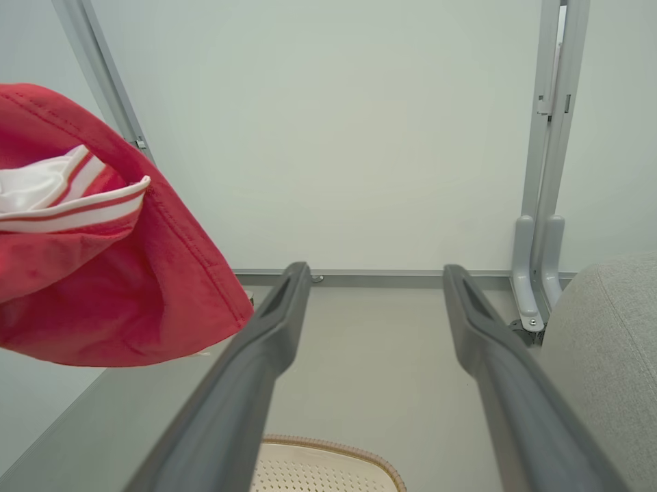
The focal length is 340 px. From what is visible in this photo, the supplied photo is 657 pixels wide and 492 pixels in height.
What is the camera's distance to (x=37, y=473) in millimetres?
667

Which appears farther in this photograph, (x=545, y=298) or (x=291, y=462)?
(x=545, y=298)

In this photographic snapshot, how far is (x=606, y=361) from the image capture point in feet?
1.059

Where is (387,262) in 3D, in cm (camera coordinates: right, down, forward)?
(16.3, 4.5, 91.8)

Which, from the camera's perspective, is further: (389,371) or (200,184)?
(200,184)

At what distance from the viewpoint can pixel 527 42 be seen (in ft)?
1.920

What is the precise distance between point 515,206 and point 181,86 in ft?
2.769

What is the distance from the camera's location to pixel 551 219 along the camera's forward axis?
0.716 metres

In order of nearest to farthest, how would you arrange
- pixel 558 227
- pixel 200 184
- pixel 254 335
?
pixel 254 335
pixel 558 227
pixel 200 184

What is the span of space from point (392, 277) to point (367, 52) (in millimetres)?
599

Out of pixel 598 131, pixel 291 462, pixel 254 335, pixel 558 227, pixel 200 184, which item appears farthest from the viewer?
pixel 200 184

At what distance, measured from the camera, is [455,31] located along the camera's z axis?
61.2cm

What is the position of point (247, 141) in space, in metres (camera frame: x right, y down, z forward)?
(-0.199, -0.261, 0.854)

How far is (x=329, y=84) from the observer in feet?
2.393

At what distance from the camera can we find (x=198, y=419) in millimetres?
65

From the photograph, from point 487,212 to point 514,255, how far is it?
0.135 metres

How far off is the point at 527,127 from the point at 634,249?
0.393 metres

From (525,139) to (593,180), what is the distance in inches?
6.92

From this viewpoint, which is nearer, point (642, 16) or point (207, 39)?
point (642, 16)

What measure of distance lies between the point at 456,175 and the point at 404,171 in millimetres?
122

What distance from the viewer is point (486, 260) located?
0.830 meters

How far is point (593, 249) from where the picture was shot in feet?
2.387

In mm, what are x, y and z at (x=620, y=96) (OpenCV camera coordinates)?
(559, -290, 574)
